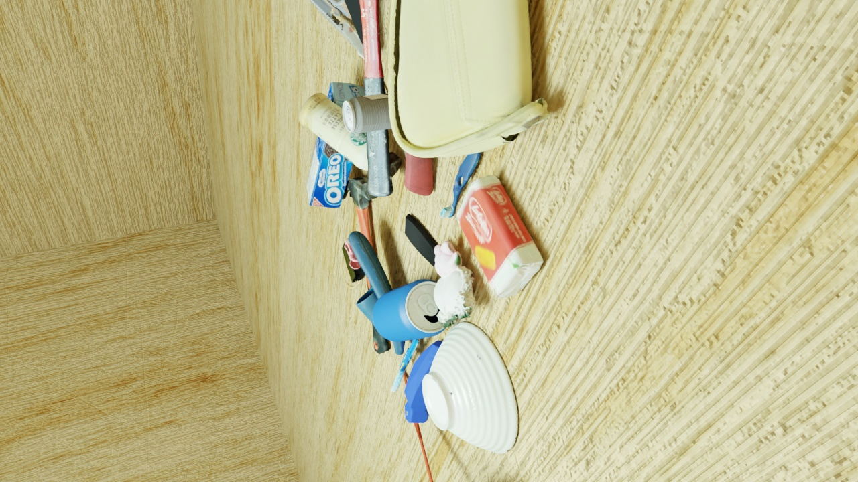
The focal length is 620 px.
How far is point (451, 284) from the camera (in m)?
0.761
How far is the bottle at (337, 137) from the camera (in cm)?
90.2
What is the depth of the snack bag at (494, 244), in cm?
66.2
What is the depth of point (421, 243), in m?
0.865
